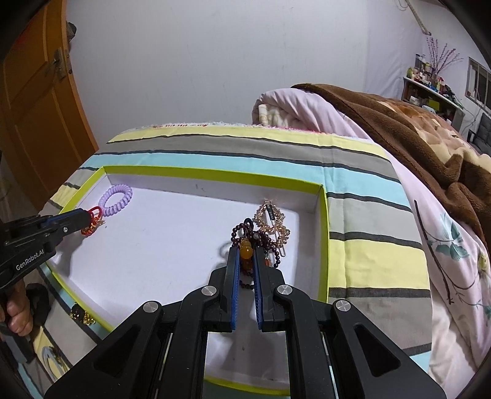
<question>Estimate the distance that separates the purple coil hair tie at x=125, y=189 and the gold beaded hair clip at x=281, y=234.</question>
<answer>Somewhere around 19 cm.</answer>
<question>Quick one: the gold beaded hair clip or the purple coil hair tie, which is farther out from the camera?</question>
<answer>The purple coil hair tie is further away.</answer>
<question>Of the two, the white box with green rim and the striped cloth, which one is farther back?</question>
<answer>That would be the white box with green rim.</answer>
